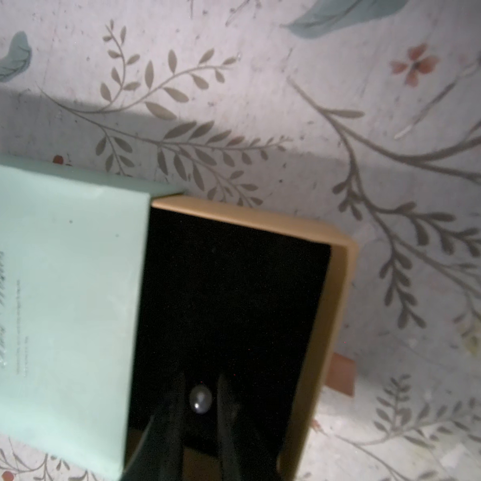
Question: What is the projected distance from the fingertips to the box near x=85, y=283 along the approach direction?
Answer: About 0.6 centimeters.

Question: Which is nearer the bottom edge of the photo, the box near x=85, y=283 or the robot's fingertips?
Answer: The robot's fingertips.

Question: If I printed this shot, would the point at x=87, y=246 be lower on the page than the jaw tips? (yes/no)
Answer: No.

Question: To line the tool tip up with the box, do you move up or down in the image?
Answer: Up.

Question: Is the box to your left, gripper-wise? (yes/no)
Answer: Yes.

